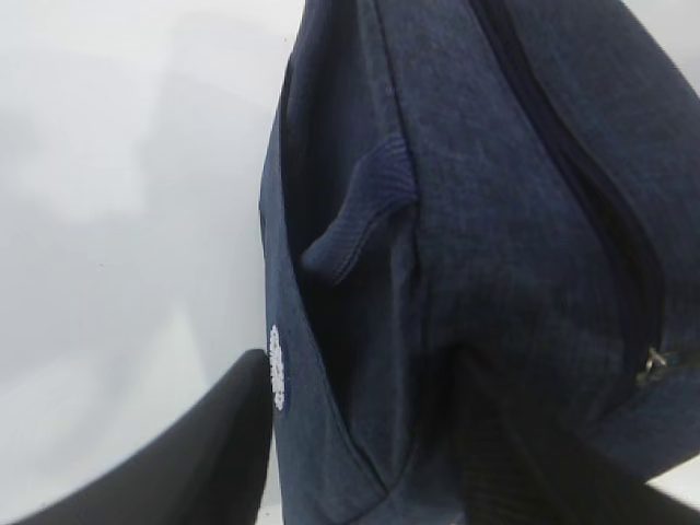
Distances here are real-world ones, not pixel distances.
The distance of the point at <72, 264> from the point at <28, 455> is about 10.3 centimeters.
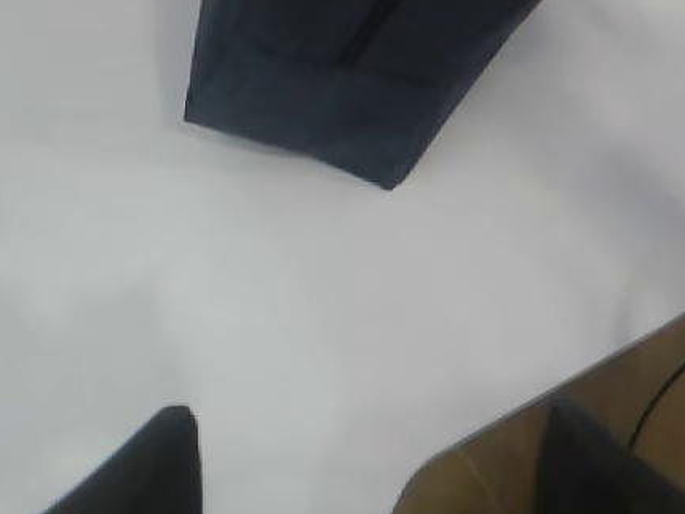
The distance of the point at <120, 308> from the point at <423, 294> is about 15.2 centimeters.
